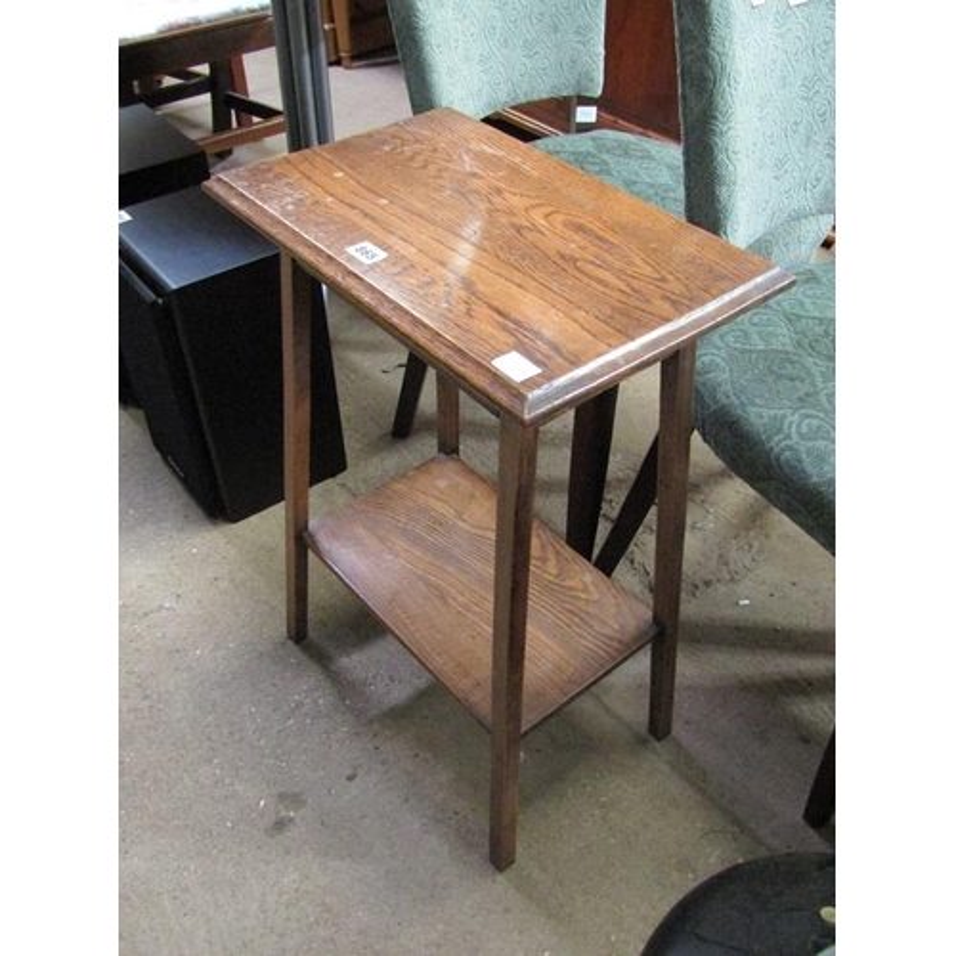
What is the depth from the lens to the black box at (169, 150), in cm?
151.0
